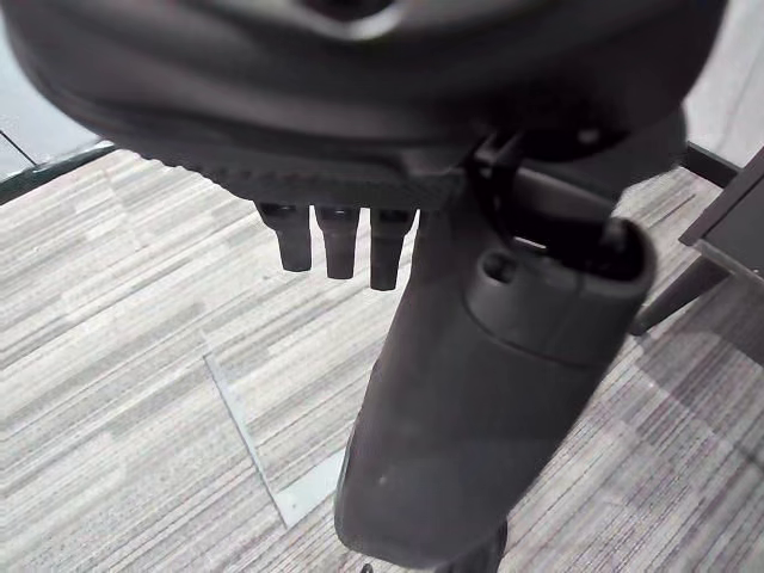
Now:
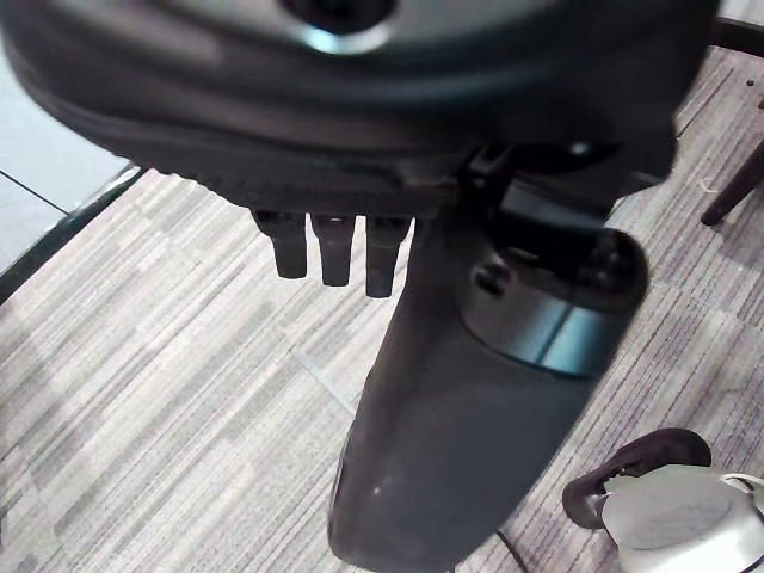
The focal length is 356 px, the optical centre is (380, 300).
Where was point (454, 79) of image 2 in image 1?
on the gripper
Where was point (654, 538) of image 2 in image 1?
out of view
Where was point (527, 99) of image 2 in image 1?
on the gripper
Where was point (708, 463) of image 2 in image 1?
out of view
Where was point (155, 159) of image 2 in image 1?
on the gripper
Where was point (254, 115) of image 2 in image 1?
on the gripper
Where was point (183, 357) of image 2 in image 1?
on the gripper
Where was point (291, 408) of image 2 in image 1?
on the gripper
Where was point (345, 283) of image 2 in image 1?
on the gripper
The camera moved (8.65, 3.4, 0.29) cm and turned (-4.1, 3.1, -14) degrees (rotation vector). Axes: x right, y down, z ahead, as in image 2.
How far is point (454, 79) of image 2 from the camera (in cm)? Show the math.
Same point in image 1: it moves with the camera, so can't triangulate
Estimated depth ≈ 4.2 cm
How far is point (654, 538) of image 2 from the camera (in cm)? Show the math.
Same point in image 1: out of view, so can't triangulate
Estimated depth ≈ 61.9 cm
